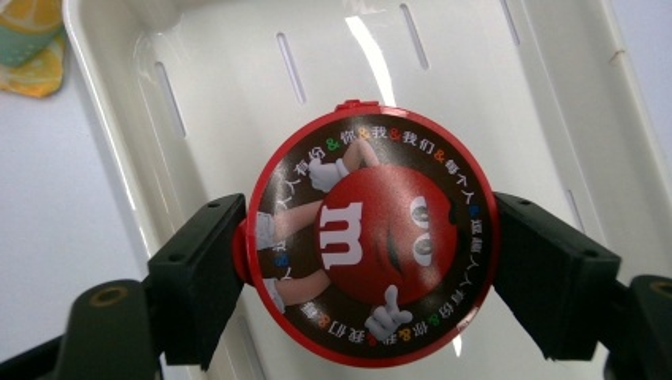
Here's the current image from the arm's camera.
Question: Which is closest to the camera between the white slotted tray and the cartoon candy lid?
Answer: The cartoon candy lid.

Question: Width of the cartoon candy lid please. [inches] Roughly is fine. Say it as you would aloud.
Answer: Two inches.

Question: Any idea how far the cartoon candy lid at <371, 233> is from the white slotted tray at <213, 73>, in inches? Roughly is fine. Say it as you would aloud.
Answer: Five inches.

